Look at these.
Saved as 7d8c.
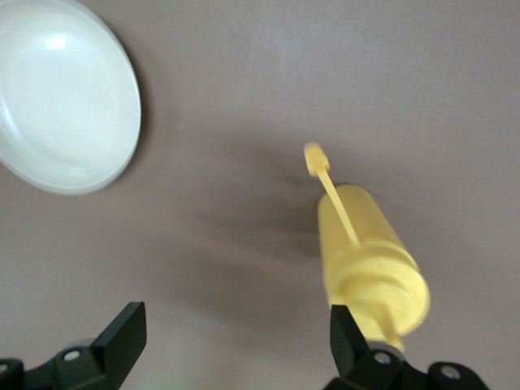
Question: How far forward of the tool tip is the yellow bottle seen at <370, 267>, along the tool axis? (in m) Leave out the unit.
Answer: 0.022

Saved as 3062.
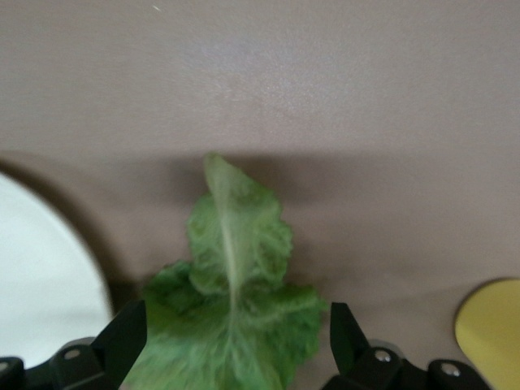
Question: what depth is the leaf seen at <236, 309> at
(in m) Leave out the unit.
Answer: 0.176

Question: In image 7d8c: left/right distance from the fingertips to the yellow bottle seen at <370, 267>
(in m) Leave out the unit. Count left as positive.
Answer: -0.074

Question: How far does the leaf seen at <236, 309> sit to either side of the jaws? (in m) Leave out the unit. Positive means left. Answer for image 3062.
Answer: 0.004

